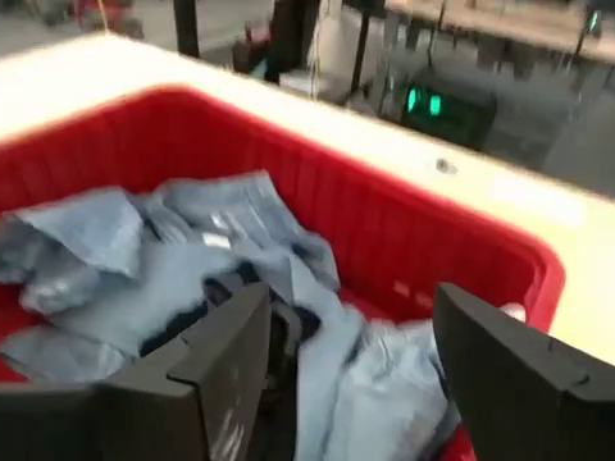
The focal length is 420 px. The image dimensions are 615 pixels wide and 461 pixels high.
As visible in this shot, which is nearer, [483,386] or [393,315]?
[483,386]

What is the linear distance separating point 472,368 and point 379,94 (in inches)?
104.27

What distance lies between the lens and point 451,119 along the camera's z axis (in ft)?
7.568

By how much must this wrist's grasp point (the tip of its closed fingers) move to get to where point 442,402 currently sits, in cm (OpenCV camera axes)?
(10.1, 12.5, 23.7)

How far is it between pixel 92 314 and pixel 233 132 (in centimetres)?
28.2

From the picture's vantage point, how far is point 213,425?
0.065 metres

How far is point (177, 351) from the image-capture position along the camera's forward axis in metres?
0.068

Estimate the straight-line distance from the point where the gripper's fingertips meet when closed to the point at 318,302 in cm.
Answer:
37.2

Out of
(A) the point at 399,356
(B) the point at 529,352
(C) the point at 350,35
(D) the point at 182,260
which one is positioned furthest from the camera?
(C) the point at 350,35

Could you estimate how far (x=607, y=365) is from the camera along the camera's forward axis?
0.066 meters

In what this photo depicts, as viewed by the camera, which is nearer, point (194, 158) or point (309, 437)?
point (309, 437)

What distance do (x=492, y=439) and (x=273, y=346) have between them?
36.6 cm

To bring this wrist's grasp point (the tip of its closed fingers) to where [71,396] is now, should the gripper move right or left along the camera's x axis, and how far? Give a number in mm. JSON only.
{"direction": "left", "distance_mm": 32}

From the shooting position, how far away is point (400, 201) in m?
0.463

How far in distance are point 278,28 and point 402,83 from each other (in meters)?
0.865

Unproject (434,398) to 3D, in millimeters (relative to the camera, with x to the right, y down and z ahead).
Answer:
(106, 140, 344)

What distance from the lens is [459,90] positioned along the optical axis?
2313 mm

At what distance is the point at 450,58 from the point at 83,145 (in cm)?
235.7

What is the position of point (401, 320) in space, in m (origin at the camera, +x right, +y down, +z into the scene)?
(0.122, 0.117, 0.541)

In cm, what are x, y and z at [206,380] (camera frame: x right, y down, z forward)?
(-1.5, 2.2, 6.2)

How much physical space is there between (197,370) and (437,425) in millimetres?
337

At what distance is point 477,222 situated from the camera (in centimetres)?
42.6

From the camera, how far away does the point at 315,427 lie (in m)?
0.366

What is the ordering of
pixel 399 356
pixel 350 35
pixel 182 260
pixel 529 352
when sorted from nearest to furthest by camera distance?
pixel 529 352 < pixel 399 356 < pixel 182 260 < pixel 350 35

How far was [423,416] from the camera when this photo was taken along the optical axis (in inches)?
13.38

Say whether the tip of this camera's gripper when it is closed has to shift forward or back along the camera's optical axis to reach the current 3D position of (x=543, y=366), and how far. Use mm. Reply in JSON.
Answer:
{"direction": "back", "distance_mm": 45}
